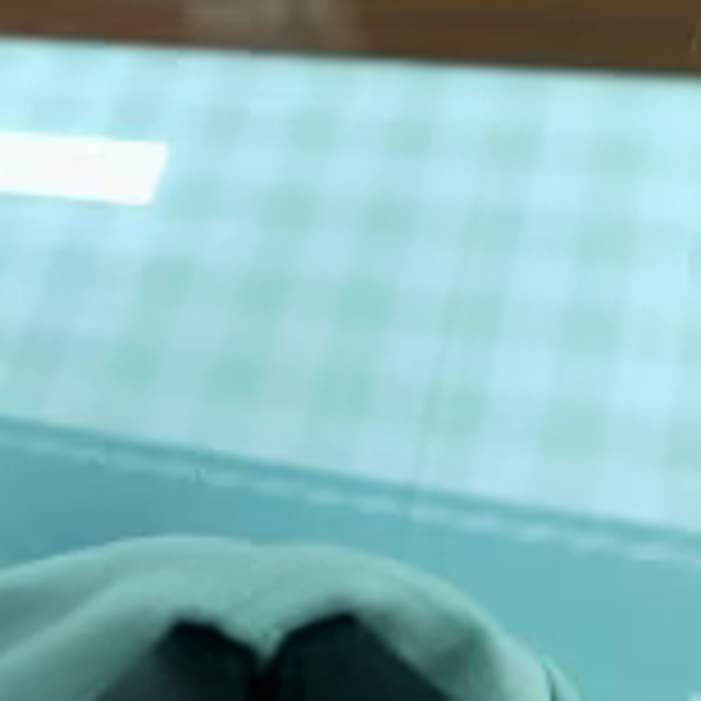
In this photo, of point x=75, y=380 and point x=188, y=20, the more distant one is point x=188, y=20.
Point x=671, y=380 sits 709 mm from the camera.
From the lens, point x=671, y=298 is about 741 mm away.
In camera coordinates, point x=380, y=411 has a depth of 719 mm.
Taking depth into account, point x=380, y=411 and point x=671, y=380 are 192 mm apart.
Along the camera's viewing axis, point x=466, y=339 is 741 mm out.
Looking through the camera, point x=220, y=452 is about 717 mm away.
